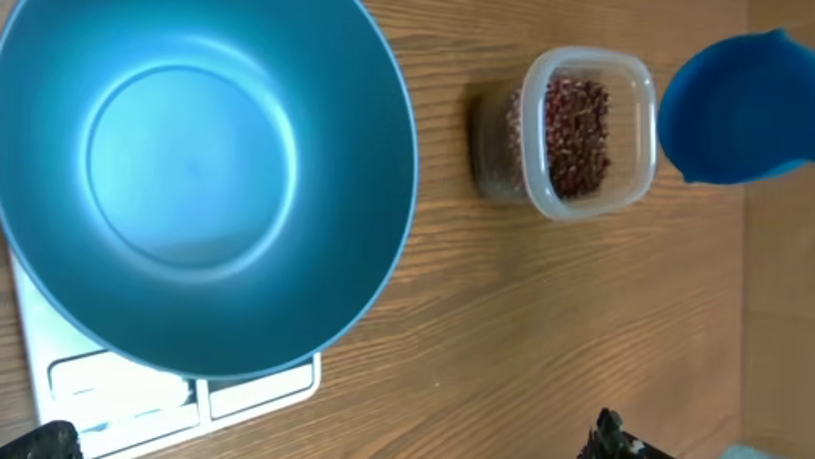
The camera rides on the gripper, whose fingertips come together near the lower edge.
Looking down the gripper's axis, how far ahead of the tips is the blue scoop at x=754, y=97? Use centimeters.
24.9 centimeters or so.
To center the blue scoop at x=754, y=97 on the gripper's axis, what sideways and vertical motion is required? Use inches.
It's 9.6 inches to the right and 1.0 inches up in the gripper's frame.
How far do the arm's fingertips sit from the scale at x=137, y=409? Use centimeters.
Around 20.0 centimeters to the scale at x=137, y=409.
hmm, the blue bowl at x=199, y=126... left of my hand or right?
Left for the blue bowl at x=199, y=126.
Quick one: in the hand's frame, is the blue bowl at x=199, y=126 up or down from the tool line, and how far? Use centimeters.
The up/down offset of the blue bowl at x=199, y=126 from the tool axis, in the end effector's frame, is 2.2 centimeters up.
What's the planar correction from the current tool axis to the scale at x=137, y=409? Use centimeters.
The alignment correction needed for the scale at x=137, y=409 in the gripper's own frame is 10.3 centimeters to the left and 10.9 centimeters down.
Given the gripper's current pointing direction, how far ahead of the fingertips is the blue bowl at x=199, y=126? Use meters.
Close to 0.182 meters.
